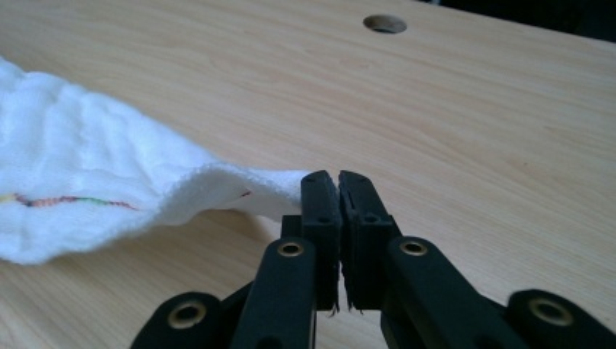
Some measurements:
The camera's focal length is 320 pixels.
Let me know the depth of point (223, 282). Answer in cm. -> 16.1 cm or so.
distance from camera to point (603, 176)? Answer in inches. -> 8.5 in, roughly.
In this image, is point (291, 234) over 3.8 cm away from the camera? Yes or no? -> yes
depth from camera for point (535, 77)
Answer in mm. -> About 293 mm.
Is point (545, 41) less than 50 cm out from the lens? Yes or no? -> yes
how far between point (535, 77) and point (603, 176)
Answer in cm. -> roughly 12.1 cm
